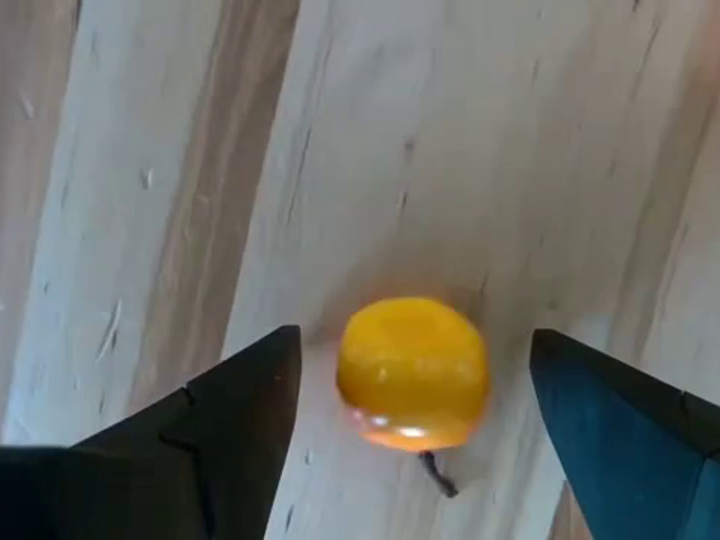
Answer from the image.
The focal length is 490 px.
how much farther the spot at 347,491 is than the spot at 359,389: 0.022 metres
sensor-to-spot at 129,119 distance: 0.106 metres
camera depth of the spot at 114,278: 0.108 metres
the spot at 287,470 camera depth: 0.114 metres
the spot at 359,389 ↔ the spot at 287,470 distance: 0.037 metres
range to the spot at 0,330: 0.108 metres
